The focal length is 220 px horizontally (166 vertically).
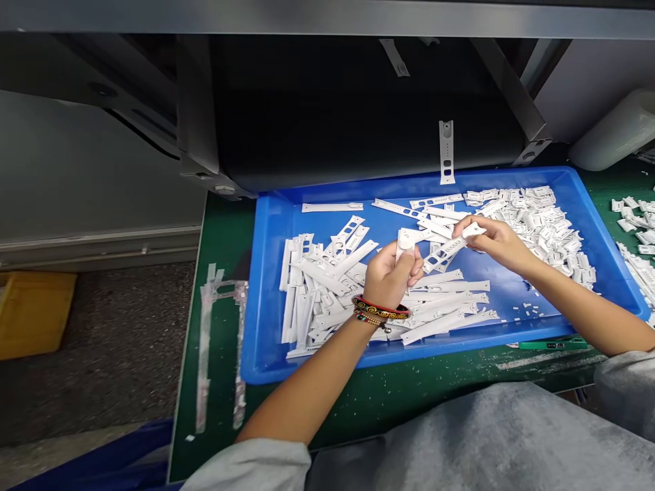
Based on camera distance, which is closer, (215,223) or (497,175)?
(497,175)

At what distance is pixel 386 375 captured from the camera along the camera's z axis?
0.34 m

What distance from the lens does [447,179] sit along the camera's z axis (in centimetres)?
30.8

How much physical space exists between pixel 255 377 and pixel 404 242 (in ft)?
0.89

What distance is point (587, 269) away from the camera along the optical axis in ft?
0.80

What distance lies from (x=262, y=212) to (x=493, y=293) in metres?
0.42

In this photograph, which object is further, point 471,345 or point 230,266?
point 230,266

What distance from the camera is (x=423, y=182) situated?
43.0 centimetres

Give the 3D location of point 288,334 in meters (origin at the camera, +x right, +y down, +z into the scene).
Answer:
(-0.050, 0.173, 0.385)

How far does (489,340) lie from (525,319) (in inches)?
4.78

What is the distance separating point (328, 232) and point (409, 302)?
0.22 meters

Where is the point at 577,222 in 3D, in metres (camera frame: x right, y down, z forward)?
(0.442, -0.059, 0.270)

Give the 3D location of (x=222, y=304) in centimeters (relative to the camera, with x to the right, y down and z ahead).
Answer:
(-15.3, 12.6, 47.6)

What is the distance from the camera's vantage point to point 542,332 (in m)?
0.22

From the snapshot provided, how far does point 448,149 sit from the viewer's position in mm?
279

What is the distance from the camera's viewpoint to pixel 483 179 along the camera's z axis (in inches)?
14.98

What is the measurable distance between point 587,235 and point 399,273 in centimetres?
37.6

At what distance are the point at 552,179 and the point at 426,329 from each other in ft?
1.49

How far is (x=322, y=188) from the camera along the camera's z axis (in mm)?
484

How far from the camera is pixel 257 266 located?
38.6 centimetres

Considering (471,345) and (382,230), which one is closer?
(471,345)
